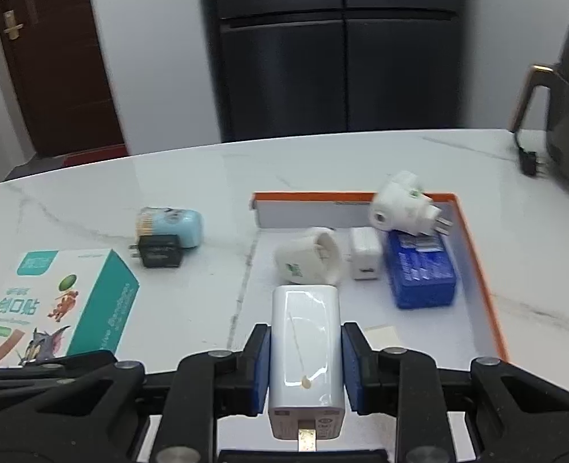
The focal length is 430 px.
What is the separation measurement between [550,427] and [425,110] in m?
1.552

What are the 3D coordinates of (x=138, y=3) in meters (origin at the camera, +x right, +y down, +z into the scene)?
(-0.470, -0.720, 1.169)

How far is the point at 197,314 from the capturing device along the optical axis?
41.4 centimetres

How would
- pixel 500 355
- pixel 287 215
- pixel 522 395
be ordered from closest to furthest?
1. pixel 522 395
2. pixel 500 355
3. pixel 287 215

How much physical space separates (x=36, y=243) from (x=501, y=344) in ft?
1.904

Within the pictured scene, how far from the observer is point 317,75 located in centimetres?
137.5

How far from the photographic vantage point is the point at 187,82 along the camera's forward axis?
4.415 ft

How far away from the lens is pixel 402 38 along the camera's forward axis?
129.5 cm

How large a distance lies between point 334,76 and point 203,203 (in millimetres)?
979

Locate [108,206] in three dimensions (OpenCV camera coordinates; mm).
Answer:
(-260, -37, 595)

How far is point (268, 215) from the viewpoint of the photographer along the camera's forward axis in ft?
1.623

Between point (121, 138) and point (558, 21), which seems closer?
point (558, 21)

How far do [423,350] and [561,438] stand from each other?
0.316m

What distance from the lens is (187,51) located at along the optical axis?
4.208 ft

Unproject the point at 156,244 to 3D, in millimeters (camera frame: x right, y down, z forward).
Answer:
(-141, 14, 457)

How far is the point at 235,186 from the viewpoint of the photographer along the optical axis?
600 millimetres

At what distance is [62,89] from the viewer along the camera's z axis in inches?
85.74

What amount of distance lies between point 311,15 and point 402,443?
141.3cm

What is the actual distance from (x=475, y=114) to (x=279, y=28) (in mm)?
754

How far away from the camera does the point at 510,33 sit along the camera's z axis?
3.435 ft

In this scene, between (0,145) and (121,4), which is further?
(0,145)

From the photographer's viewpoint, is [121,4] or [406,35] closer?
[121,4]

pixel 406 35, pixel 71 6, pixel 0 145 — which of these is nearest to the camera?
pixel 406 35
